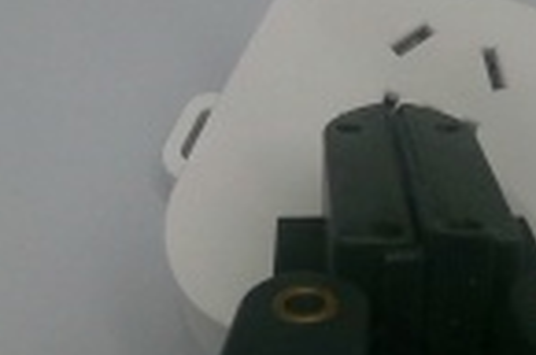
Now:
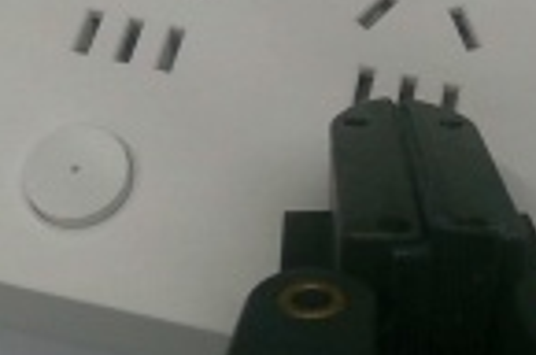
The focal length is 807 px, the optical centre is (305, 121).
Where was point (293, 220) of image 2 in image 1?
on the gripper
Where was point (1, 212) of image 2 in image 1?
out of view
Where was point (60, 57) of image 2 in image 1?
out of view
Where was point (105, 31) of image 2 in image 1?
out of view
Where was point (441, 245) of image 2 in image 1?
on the gripper
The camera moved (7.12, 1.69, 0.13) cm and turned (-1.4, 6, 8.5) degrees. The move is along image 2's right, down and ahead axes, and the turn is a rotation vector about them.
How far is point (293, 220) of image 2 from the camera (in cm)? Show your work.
Same point in image 1: it moves with the camera, so can't triangulate
Estimated depth ≈ 10.3 cm
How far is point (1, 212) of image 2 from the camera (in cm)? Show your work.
Same point in image 1: out of view, so can't triangulate
Estimated depth ≈ 10.7 cm
